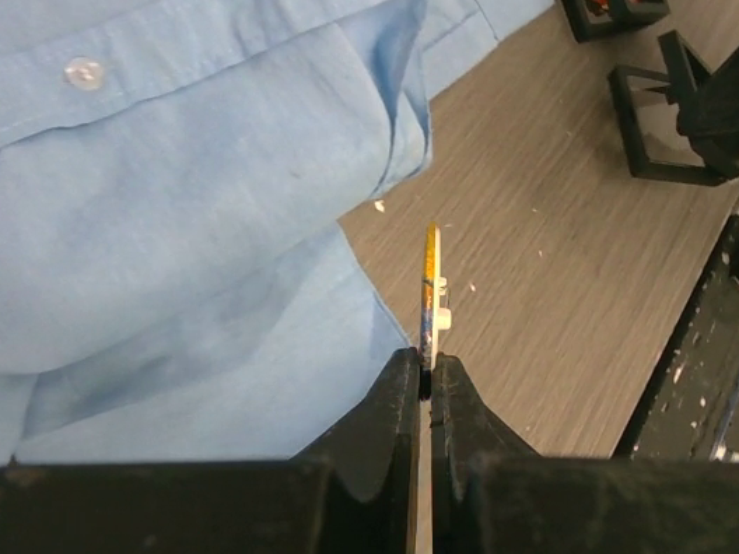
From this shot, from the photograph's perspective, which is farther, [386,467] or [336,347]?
[336,347]

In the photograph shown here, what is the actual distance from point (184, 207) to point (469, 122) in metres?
0.164

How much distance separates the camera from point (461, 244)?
302mm

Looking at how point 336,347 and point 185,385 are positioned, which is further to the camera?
point 336,347

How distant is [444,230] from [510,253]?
0.042 metres

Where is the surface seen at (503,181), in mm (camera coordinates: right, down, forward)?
(72, -51, 318)

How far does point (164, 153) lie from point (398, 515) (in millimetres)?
185

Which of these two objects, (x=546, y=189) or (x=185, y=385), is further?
(x=546, y=189)

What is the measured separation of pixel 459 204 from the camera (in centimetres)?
30.4

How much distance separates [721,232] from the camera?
1.309 ft

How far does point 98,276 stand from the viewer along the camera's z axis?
19.8 cm

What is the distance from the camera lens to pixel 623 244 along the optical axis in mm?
352

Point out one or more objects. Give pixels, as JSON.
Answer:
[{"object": "brooch", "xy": [433, 286]}]

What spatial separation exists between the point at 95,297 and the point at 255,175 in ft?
0.220

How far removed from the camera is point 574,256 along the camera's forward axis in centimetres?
33.3

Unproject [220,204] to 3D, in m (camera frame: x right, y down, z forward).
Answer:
(-0.051, -0.025, 0.216)

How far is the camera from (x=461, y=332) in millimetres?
295

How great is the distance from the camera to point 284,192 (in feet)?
0.745
